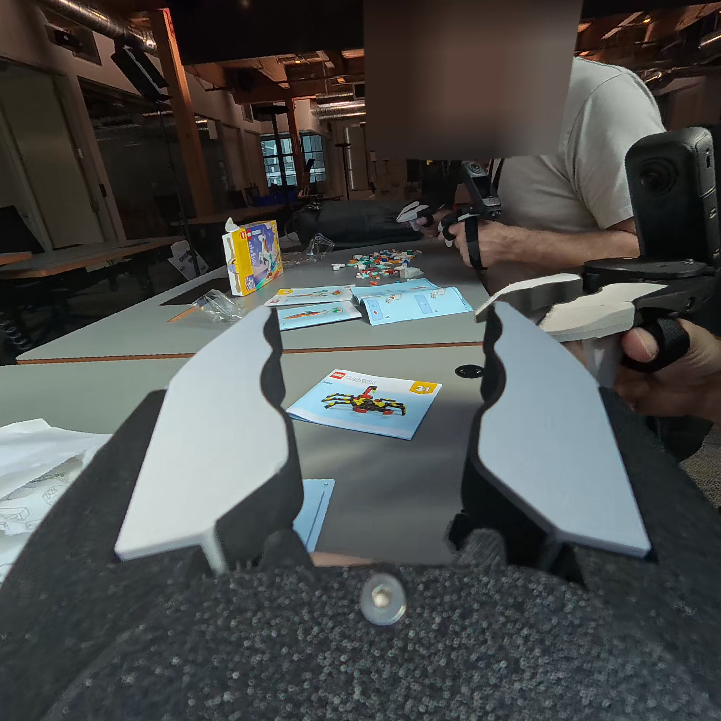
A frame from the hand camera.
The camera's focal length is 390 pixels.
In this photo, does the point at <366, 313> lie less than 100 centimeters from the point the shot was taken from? Yes
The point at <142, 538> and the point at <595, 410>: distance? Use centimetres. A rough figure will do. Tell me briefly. Approximately 9 centimeters.
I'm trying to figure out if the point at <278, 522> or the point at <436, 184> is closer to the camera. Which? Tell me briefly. The closer one is the point at <278, 522>.
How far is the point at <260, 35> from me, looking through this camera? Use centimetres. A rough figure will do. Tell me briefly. The depth is 410 centimeters.
